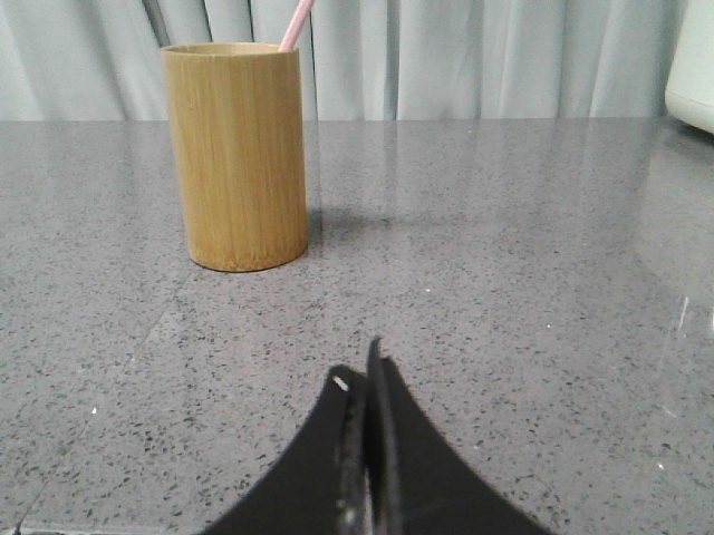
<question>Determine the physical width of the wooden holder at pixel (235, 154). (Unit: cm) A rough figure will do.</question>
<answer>8 cm.</answer>
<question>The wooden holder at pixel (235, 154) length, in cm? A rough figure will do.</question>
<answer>15 cm.</answer>
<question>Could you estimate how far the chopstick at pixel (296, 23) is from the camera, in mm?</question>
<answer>312 mm.</answer>
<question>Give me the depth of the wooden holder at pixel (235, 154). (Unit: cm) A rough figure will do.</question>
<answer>31 cm.</answer>
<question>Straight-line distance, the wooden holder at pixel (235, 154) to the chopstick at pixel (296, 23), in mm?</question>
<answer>81 mm.</answer>
